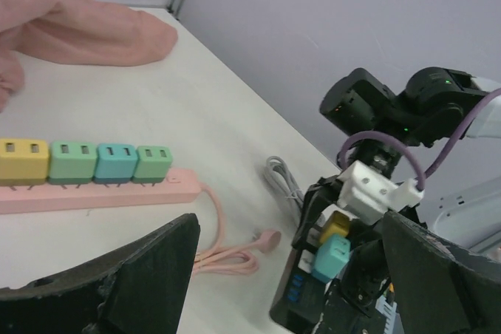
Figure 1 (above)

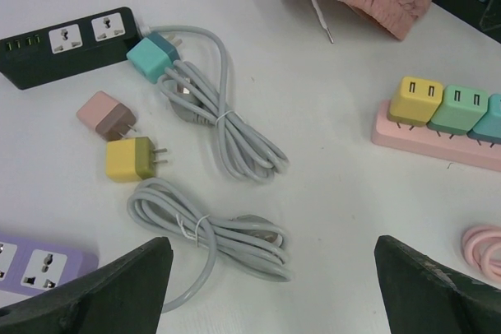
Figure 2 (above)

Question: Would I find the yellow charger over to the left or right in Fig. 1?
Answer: left

